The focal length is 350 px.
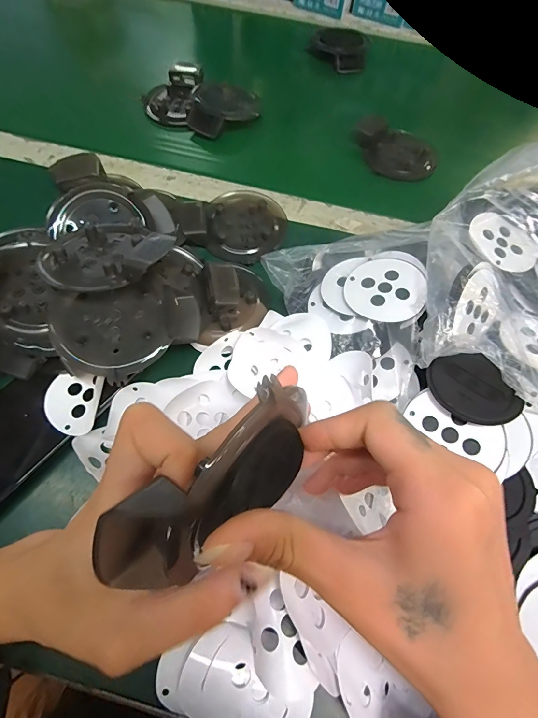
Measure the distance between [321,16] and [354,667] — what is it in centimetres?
80.7

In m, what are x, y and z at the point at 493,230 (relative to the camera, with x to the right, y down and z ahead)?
(0.193, -0.110, 0.297)

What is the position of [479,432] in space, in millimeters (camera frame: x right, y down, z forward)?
(138, 48, 227)

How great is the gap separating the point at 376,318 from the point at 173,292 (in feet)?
0.516

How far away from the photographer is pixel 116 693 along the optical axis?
20.3 centimetres

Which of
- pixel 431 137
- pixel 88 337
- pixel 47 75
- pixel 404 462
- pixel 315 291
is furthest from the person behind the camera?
pixel 47 75

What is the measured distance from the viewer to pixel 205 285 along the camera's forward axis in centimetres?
30.4

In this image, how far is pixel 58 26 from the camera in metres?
0.682

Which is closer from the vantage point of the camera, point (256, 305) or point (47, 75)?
point (256, 305)

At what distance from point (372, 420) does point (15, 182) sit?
48.7cm

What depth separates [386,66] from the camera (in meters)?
0.602

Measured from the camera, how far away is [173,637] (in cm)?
12.8

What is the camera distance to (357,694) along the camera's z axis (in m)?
0.195

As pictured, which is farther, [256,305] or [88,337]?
[256,305]

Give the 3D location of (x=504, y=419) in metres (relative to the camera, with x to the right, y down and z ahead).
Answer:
(0.151, 0.039, 0.222)

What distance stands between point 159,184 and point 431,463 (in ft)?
1.267

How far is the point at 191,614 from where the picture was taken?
130mm

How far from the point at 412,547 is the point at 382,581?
0.055 feet

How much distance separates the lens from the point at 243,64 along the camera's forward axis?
2.159ft

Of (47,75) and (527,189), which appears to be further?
(47,75)

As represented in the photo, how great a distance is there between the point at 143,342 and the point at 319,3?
0.644 m

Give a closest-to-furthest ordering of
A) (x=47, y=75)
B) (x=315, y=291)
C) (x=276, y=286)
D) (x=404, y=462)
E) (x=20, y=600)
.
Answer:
(x=404, y=462) → (x=20, y=600) → (x=315, y=291) → (x=276, y=286) → (x=47, y=75)

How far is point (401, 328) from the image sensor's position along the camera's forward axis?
0.845 ft
